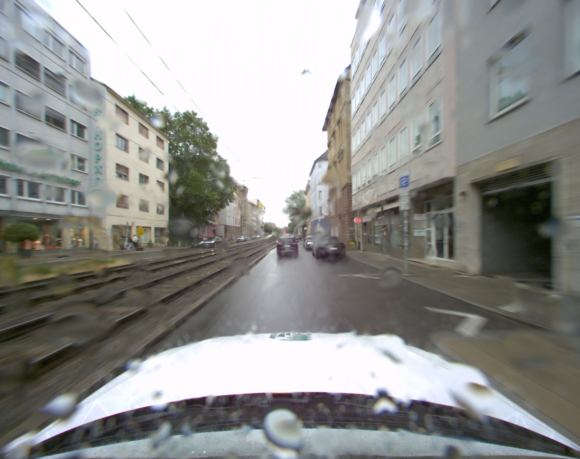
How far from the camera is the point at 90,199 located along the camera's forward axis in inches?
1024

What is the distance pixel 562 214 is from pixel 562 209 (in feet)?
0.37

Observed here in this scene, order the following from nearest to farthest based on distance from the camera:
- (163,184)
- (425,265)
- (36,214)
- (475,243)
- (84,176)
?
(475,243), (425,265), (36,214), (84,176), (163,184)

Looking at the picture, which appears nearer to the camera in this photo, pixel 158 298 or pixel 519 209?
pixel 158 298

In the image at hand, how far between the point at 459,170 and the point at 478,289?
4682 millimetres

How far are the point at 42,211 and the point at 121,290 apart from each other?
2070 centimetres

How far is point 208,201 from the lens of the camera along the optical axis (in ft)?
144

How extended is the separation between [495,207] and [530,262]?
7.47 feet

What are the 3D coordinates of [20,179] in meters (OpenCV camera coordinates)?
(-20.34, -3.67, 19.28)

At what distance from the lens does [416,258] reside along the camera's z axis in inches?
499

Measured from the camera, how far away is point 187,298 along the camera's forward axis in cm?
631

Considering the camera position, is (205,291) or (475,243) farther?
(475,243)

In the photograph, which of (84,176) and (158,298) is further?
(84,176)

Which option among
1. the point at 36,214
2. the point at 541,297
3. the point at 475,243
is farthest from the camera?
the point at 36,214

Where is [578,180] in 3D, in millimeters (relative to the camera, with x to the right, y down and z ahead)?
(6052, -998, 5506)

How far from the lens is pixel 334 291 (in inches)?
274

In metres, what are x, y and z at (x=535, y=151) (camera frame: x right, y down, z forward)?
(6.03, -1.89, 6.45)

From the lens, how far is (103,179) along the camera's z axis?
26.1 meters

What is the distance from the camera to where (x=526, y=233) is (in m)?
9.20

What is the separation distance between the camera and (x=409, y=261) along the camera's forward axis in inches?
504

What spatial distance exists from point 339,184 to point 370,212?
1150 cm

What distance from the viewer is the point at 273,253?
2173 cm

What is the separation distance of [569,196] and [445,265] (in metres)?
4.90
